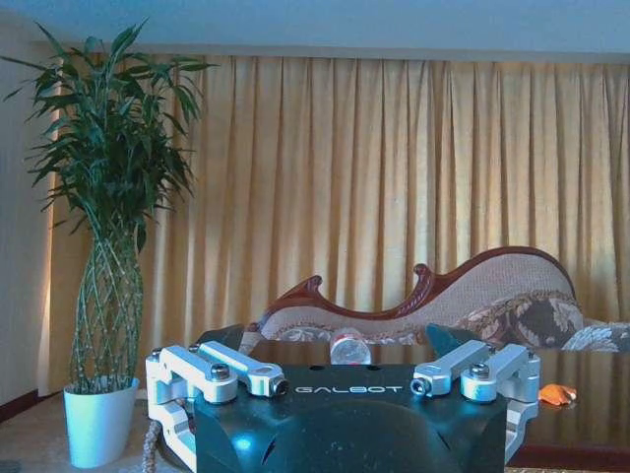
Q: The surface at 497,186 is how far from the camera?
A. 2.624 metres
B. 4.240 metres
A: A. 2.624 metres
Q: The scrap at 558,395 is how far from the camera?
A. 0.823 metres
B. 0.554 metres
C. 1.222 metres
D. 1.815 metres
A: B. 0.554 metres
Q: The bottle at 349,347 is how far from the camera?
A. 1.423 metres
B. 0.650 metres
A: B. 0.650 metres
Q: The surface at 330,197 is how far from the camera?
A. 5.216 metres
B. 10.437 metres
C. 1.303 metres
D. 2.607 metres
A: D. 2.607 metres
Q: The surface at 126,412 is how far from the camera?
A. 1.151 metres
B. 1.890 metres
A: B. 1.890 metres
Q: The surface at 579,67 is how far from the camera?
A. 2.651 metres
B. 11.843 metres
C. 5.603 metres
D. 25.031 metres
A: A. 2.651 metres
